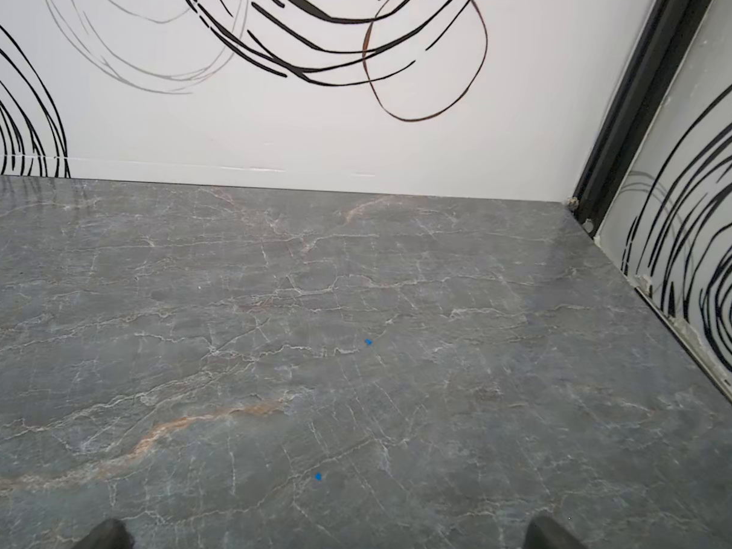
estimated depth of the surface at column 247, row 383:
24.0 centimeters.
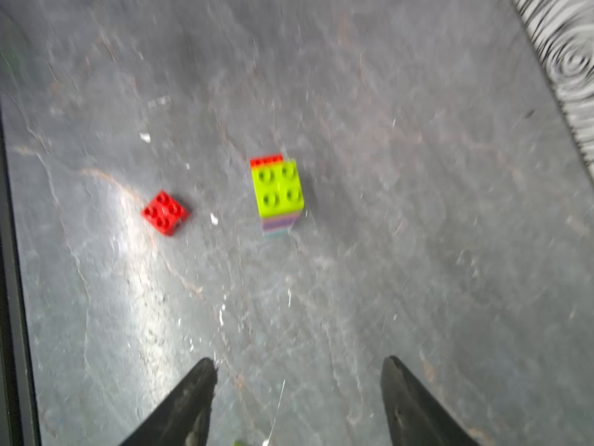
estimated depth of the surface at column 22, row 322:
24.1 centimeters.
